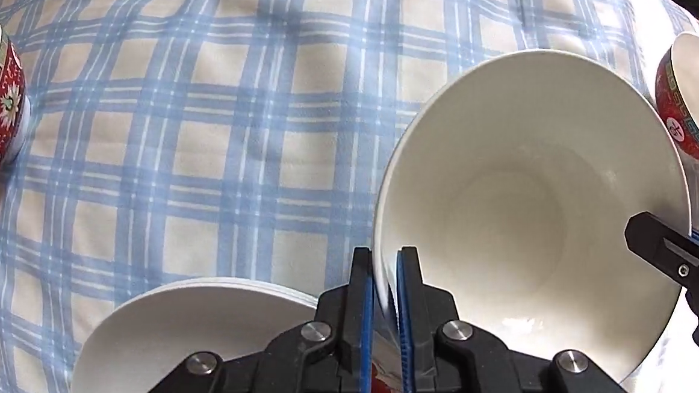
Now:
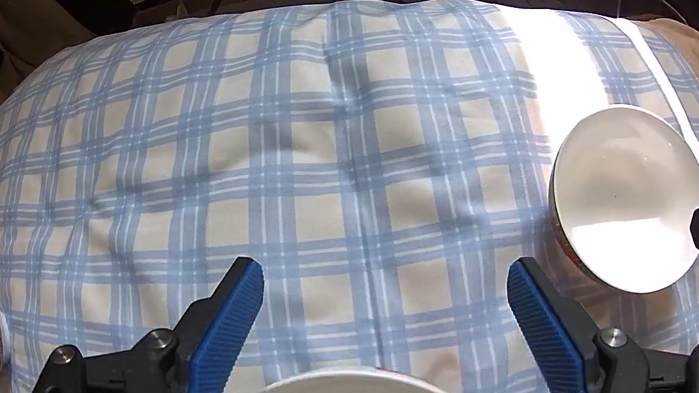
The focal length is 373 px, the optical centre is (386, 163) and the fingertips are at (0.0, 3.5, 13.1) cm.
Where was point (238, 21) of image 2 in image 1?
out of view
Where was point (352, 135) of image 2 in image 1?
out of view
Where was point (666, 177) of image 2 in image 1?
out of view
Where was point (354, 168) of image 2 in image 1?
[523, 13]
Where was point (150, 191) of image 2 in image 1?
out of view
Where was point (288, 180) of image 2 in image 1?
out of view
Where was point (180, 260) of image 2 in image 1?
[364, 29]
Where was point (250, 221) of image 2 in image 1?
[445, 16]
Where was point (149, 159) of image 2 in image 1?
out of view
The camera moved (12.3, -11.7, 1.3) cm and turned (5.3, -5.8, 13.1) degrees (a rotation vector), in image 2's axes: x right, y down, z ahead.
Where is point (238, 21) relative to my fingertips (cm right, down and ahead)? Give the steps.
Match in image 1: out of view, so can't triangulate
Depth: about 29.8 cm
Right of the camera: about -13.3 cm
Down from the camera: about -12.7 cm
Offset = (right, down, depth) - fingertips = (-13.3, -12.7, 29.8) - (0.0, 3.5, 13.1) = (-13.3, -16.2, 16.7) cm
If I closed now, would that point be between the fingertips? no
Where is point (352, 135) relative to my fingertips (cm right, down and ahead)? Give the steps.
Match in image 1: out of view, so can't triangulate
Depth: about 24.4 cm
Right of the camera = (x - centre x) * depth / focal length = (352 - 386) * 24.4 / 373 = -2.2 cm
Down from the camera = (y - centre y) * depth / focal length = (135 - 163) * 24.4 / 373 = -1.8 cm
Offset = (right, down, depth) - fingertips = (-2.2, -1.8, 24.4) - (0.0, 3.5, 13.1) = (-2.2, -5.3, 11.3) cm
If I closed now, would that point be between the fingertips? no
